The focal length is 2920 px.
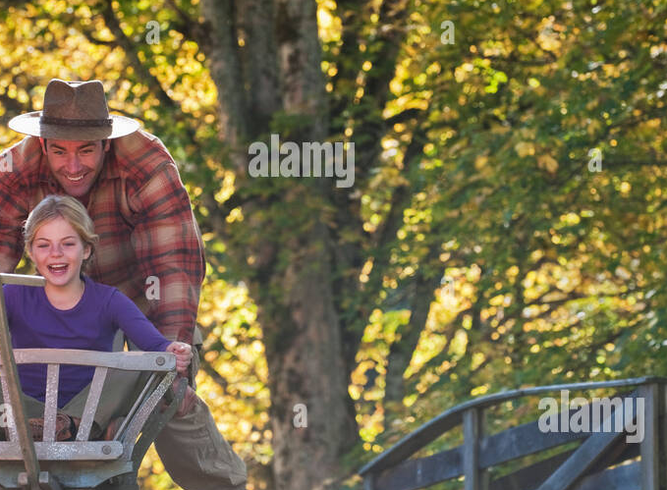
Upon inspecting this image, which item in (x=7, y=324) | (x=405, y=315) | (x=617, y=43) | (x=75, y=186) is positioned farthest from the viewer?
(x=405, y=315)

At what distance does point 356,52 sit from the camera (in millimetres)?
30497

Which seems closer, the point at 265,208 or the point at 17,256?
the point at 17,256

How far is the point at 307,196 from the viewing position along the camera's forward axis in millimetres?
27605

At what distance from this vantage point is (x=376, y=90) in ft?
99.6

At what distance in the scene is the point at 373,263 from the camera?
97.9ft

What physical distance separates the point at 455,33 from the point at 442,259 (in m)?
2.66

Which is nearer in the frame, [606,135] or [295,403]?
[606,135]

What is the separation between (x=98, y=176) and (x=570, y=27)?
41.4 ft

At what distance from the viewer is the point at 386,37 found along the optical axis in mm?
30108

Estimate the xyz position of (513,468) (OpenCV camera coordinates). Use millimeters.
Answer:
(1654, 2060, 26908)

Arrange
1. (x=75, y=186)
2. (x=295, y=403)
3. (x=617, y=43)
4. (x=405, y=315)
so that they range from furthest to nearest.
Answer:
1. (x=405, y=315)
2. (x=295, y=403)
3. (x=617, y=43)
4. (x=75, y=186)

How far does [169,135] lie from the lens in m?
29.2

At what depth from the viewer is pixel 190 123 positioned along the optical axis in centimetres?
3096

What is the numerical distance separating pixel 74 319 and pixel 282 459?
1710cm

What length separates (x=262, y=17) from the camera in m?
29.1

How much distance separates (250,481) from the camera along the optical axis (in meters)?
32.2

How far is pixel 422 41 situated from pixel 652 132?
341cm

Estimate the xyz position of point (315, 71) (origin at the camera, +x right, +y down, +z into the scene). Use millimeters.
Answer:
(-173, -1699, 28512)

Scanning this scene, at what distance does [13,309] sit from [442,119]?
59.0 ft

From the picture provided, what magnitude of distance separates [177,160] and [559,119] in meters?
7.89

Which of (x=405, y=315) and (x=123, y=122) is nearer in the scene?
(x=123, y=122)

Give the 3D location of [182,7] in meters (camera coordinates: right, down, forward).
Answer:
(-1.71, -2.68, 32.86)
